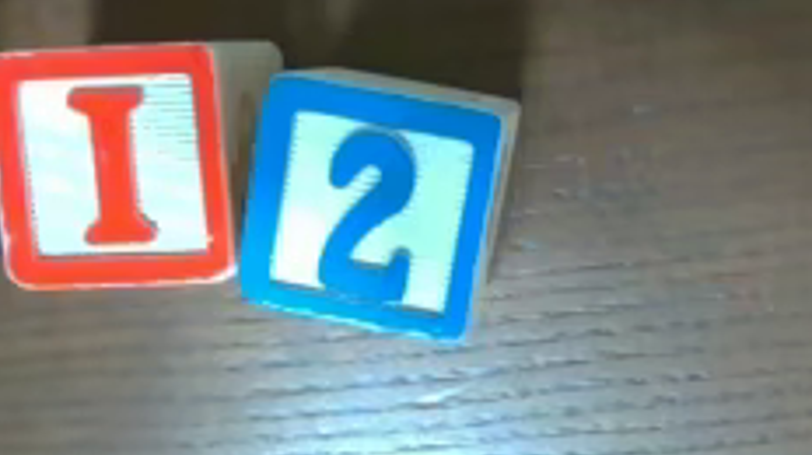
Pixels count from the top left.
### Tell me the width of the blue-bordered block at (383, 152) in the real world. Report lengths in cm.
3.0

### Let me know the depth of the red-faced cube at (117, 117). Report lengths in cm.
13.9

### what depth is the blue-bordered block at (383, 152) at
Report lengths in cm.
13.8

